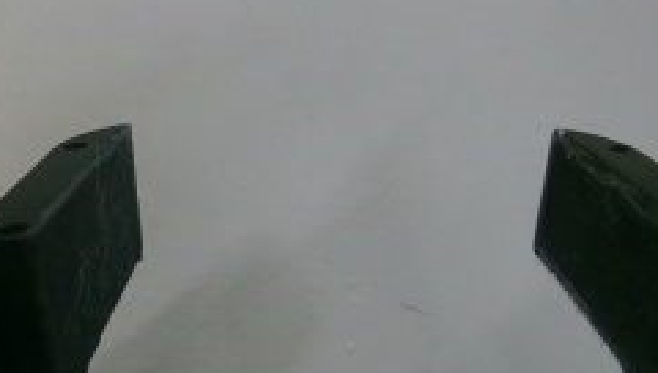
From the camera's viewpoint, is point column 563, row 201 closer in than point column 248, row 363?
Yes.

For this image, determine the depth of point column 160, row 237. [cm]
I'd estimate 14.2 cm.

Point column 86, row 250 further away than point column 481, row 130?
No.

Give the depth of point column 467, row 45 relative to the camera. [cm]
I'd say 19.0 cm.

